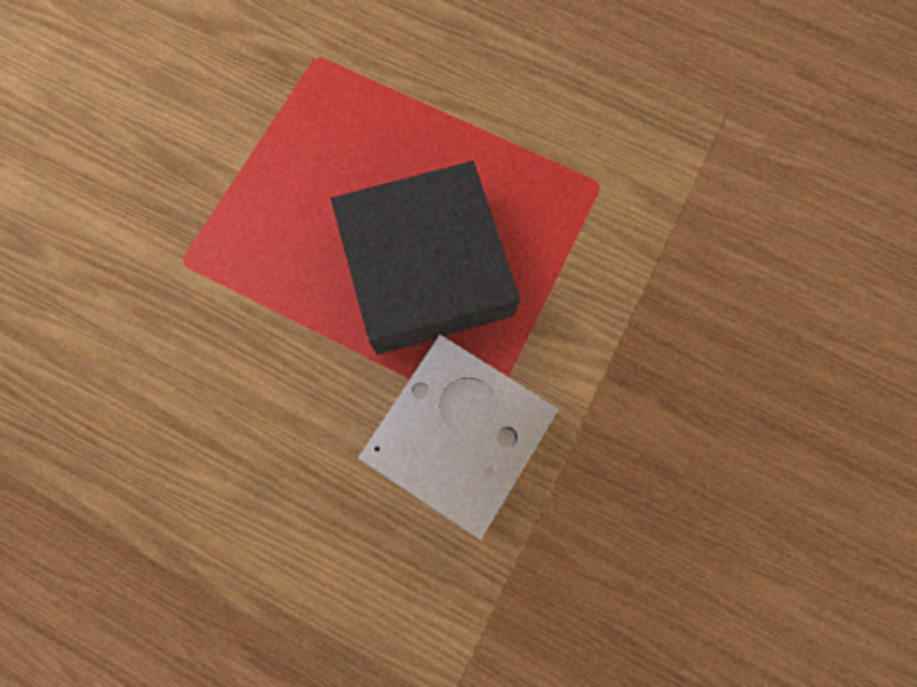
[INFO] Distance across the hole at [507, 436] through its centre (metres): 0.018
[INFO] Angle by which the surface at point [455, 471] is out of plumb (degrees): 90
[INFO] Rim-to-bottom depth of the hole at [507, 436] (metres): 0.021
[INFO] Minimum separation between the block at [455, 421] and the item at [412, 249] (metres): 0.006
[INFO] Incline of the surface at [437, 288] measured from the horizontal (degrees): 0
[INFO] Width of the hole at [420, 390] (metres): 0.015
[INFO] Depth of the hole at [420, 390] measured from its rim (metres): 0.008
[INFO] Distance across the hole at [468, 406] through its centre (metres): 0.051
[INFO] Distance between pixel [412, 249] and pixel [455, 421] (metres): 0.159
